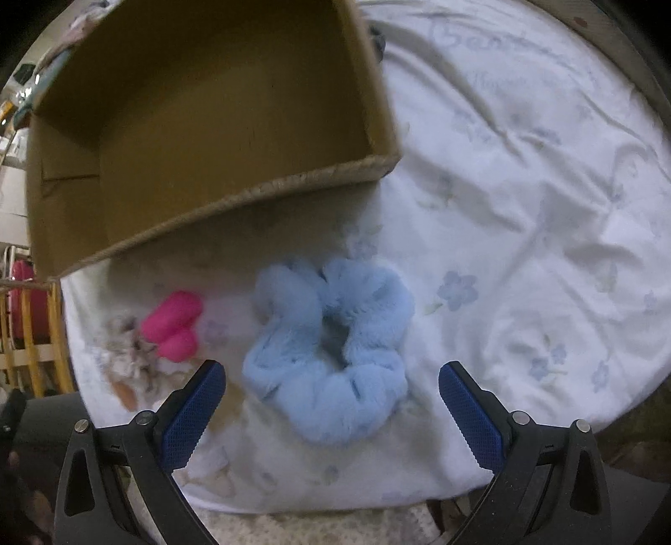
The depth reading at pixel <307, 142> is 14.9 centimetres.
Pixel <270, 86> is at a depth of 13.7 centimetres.
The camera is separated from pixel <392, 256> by 14.5 centimetres.
